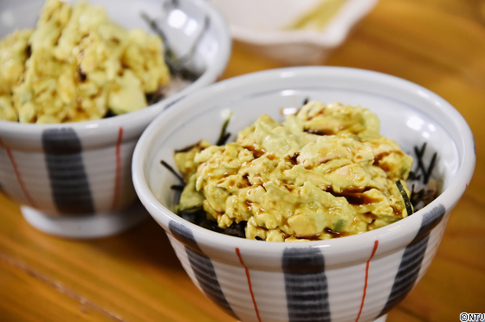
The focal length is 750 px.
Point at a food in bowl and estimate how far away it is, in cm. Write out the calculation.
Location: (298, 177)
Edges: (184, 188), (410, 167)
Apparent span = sqrt((410 - 184)**2 + (188 - 167)**2) = 227 px
Actual span ~ 9.7 cm
Distance from the camera = focal length * actual span / apparent span = 750 * 9.7 / 227 = 32.0 cm
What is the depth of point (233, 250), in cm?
28.4
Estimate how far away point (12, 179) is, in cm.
37.7
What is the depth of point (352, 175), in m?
0.315
